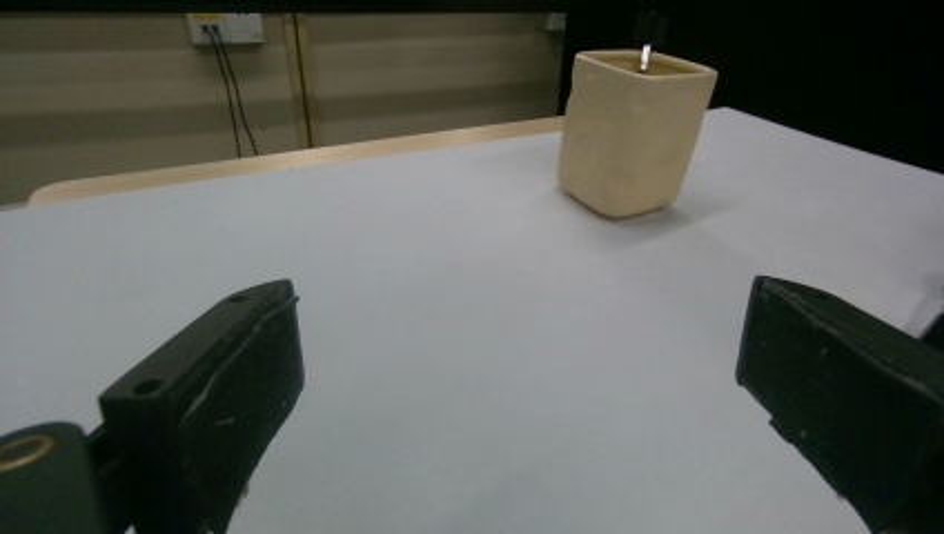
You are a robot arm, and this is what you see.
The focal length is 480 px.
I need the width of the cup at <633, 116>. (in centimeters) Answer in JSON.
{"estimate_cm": 9.7}

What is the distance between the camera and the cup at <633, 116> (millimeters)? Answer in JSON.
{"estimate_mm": 324}

